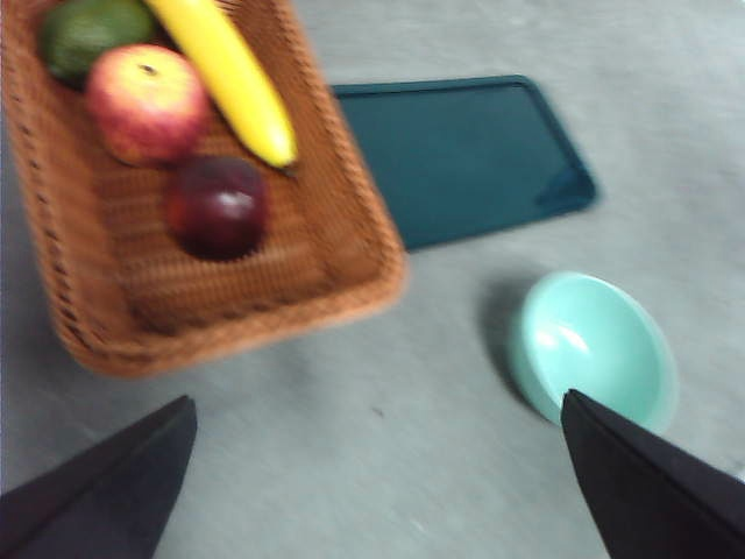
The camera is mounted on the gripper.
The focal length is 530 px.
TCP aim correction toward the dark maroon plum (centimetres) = left by 10 and up by 0
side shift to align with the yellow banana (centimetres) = left by 11
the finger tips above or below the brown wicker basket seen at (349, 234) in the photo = below
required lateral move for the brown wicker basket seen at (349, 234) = left
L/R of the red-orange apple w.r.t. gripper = left
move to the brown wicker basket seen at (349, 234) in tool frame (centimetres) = left by 2, down by 3 and forward by 24
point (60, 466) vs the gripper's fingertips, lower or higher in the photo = lower
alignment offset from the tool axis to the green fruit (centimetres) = left by 18 and up by 10
